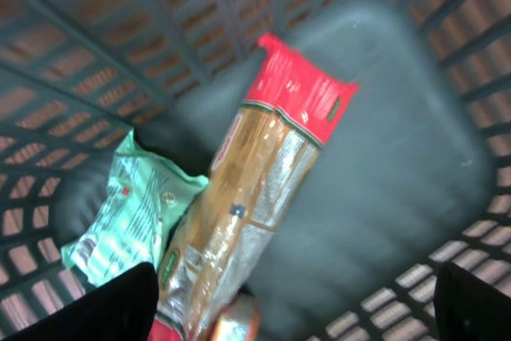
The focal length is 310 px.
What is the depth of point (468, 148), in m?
0.282
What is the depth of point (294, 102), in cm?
23.5
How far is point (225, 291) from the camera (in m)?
0.227
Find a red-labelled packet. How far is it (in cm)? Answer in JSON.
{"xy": [293, 89], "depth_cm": 23.5}
